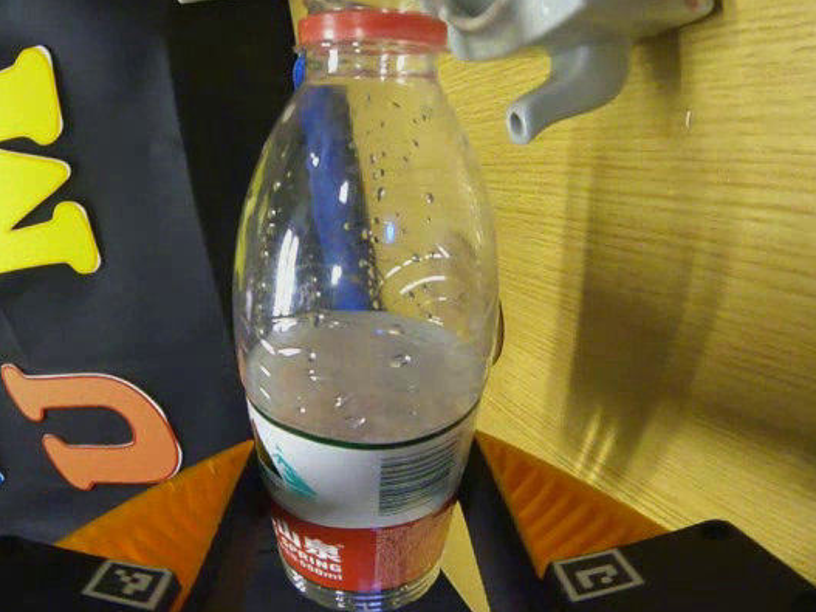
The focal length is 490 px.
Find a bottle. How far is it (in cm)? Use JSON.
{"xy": [366, 298], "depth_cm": 8.5}
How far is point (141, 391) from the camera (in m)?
0.651
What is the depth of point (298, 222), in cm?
8.6
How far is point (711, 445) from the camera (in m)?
0.116
